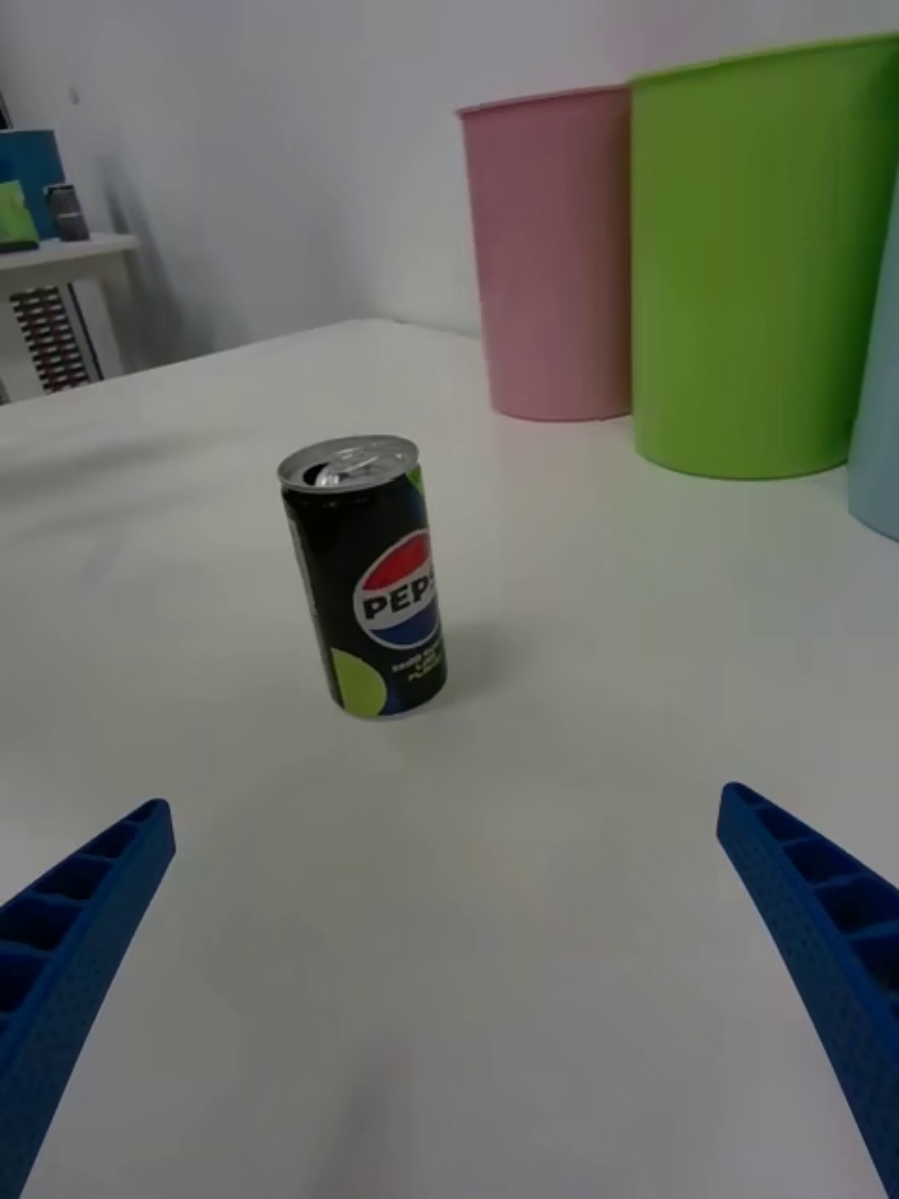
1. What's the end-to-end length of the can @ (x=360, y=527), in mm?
~110 mm
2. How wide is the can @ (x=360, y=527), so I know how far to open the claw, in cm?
~4.8 cm
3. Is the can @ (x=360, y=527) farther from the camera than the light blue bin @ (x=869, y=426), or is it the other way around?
the light blue bin
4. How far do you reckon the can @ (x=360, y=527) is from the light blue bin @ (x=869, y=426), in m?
~0.291 m
